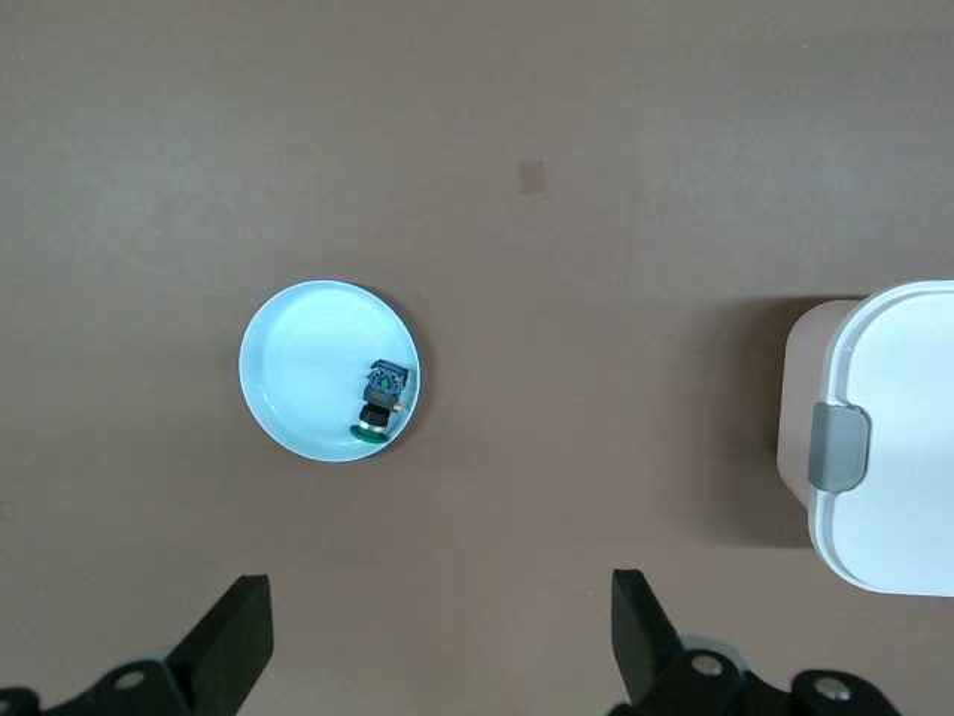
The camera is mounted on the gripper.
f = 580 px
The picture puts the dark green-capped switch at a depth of 567 mm.
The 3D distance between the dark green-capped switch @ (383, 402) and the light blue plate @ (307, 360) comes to 96 mm.
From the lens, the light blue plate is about 592 mm away.
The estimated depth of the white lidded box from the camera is 414 mm.
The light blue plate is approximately 188 mm in width.
